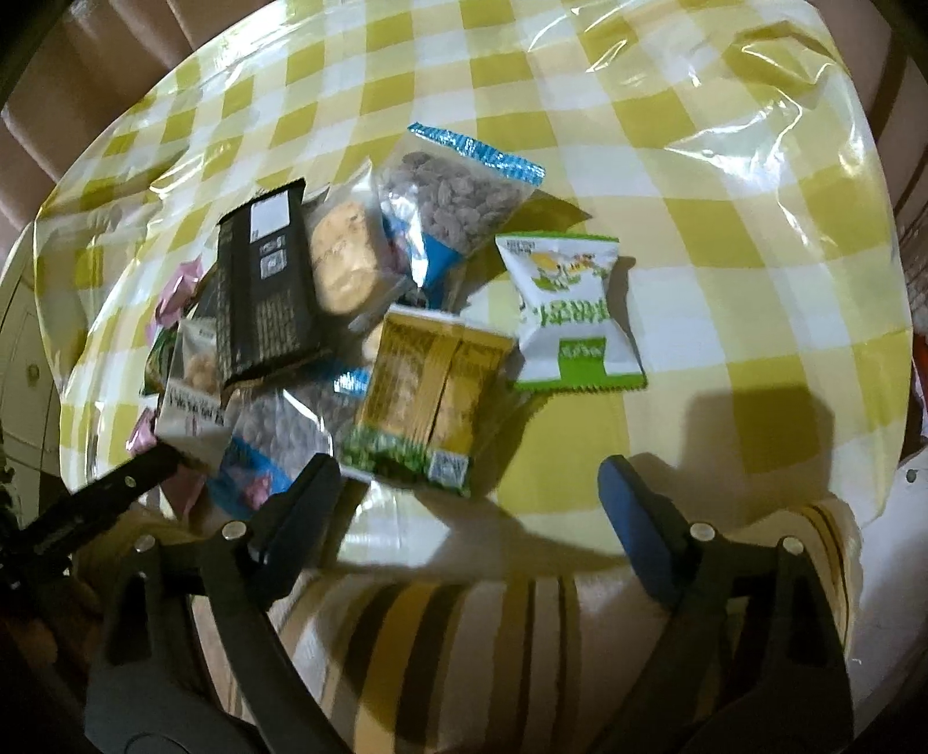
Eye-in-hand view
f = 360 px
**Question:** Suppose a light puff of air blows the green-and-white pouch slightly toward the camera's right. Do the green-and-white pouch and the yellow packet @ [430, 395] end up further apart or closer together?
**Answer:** further apart

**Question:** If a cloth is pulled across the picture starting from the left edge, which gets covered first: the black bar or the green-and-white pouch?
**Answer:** the black bar

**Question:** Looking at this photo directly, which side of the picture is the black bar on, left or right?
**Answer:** left

